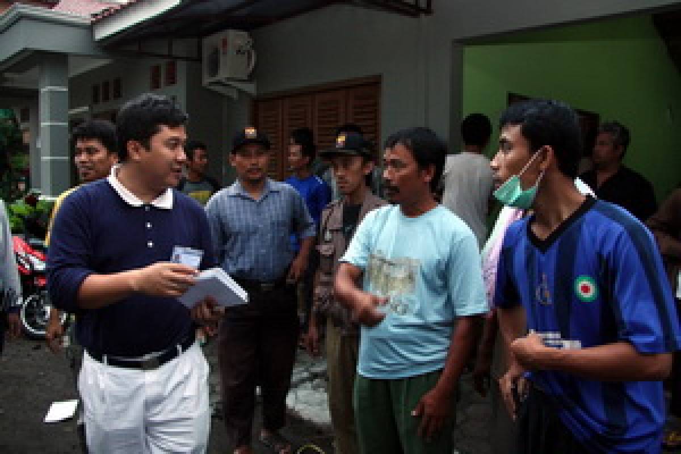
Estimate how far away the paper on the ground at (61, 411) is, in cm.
459.0
